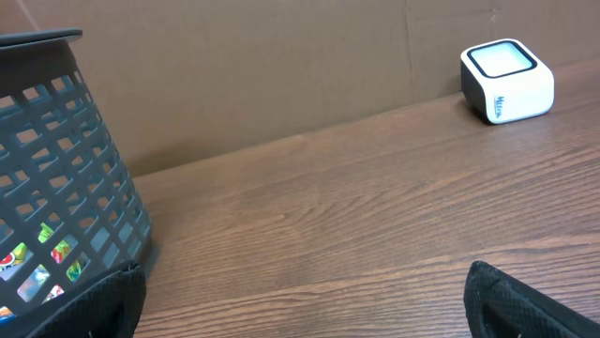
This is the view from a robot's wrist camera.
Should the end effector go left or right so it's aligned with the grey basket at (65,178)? Looks like left.
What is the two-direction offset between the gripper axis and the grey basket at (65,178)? It's 225 mm left and 62 mm down in the gripper's frame.
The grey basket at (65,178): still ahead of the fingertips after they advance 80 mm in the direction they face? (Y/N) Y
